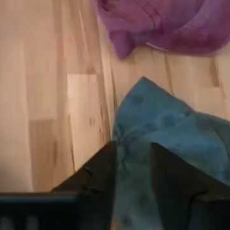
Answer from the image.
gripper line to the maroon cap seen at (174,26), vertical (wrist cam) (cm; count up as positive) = 7.4
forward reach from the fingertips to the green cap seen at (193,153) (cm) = 9.2
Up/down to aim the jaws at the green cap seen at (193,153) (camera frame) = down
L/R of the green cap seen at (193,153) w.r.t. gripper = right
